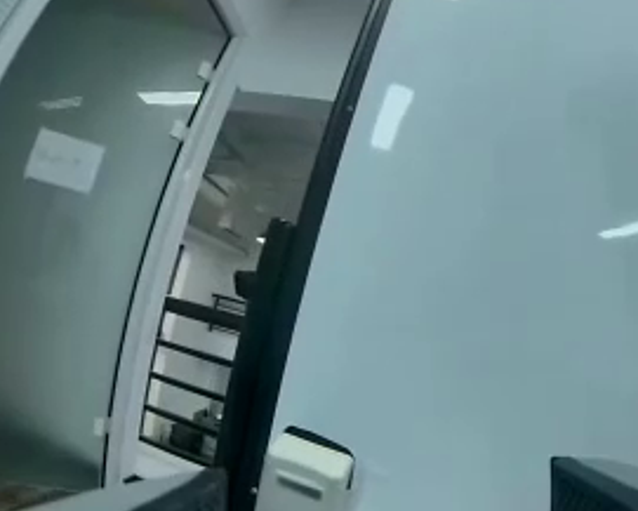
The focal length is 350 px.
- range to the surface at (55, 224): 46.0 inches
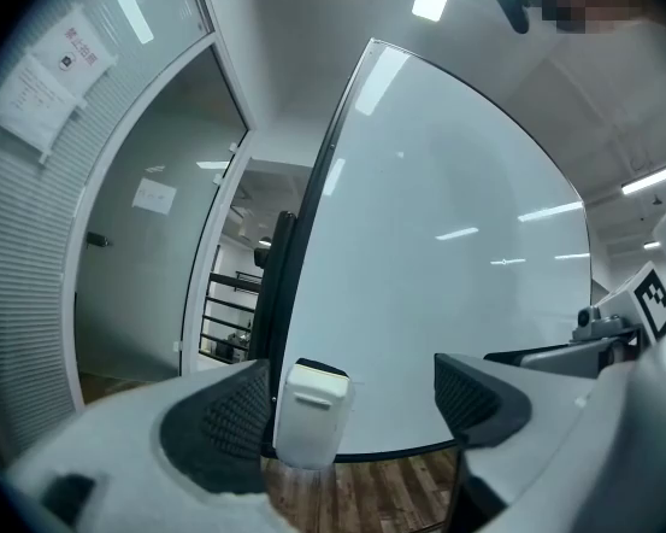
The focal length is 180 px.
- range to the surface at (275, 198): 130.8 inches
